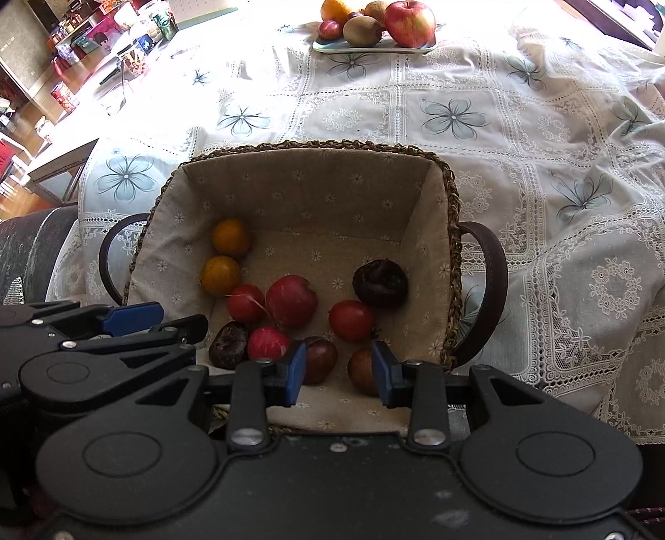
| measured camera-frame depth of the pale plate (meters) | 0.36 |
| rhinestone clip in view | False |
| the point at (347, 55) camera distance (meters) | 0.38 |
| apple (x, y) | (410, 23) |
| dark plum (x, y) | (322, 359) |
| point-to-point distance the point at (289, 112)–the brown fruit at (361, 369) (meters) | 0.33 |
